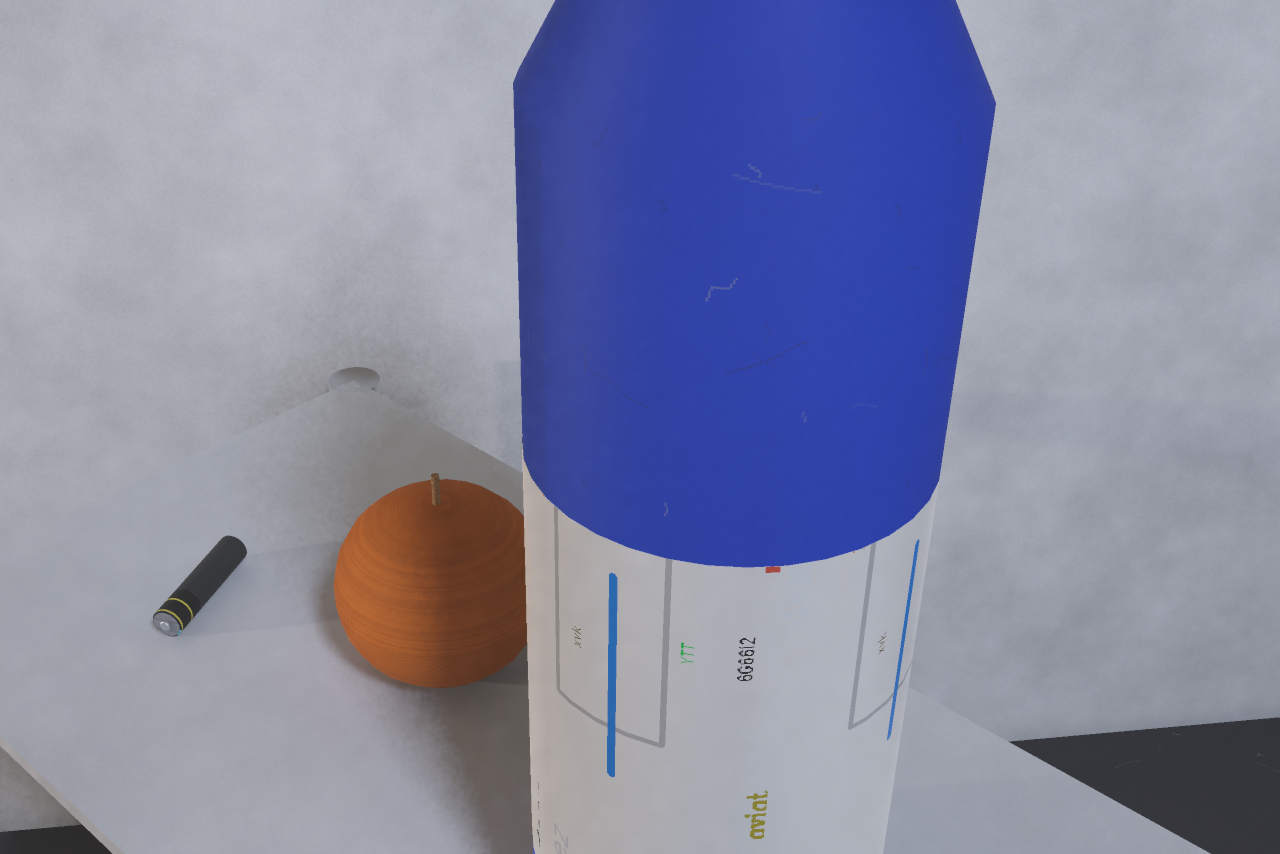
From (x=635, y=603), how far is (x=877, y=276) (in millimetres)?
82

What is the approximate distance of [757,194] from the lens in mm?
243

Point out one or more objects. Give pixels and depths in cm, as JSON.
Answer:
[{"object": "battery", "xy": [199, 586], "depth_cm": 50.6}]

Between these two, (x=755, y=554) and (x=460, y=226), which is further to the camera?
(x=460, y=226)

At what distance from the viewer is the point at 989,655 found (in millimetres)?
815

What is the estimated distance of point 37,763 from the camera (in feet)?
1.48

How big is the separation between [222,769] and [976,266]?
40.2cm

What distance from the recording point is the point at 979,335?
70.4cm

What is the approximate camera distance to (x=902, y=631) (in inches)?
12.43

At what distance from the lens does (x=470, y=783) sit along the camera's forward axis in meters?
0.45

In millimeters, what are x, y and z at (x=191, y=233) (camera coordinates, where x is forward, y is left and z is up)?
(623, 184, 79)

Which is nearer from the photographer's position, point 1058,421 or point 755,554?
point 755,554

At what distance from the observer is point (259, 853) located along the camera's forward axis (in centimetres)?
42.2

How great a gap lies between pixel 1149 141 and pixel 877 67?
462 mm

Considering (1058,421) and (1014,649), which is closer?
(1058,421)

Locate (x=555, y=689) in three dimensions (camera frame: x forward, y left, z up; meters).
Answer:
(0.325, 0.018, -0.056)

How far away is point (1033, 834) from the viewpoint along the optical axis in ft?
1.42

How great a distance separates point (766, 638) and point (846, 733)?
38mm
